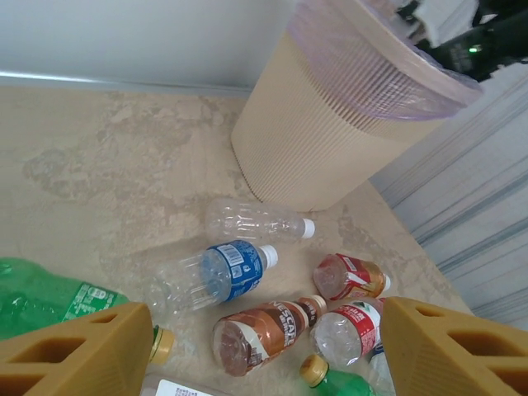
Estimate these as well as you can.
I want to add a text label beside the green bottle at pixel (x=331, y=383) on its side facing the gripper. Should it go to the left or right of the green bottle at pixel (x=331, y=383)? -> left
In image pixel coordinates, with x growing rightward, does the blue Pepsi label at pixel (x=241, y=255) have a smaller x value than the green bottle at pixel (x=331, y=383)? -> yes
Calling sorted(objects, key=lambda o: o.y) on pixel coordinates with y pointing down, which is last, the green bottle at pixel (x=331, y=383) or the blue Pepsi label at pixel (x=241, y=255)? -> the green bottle
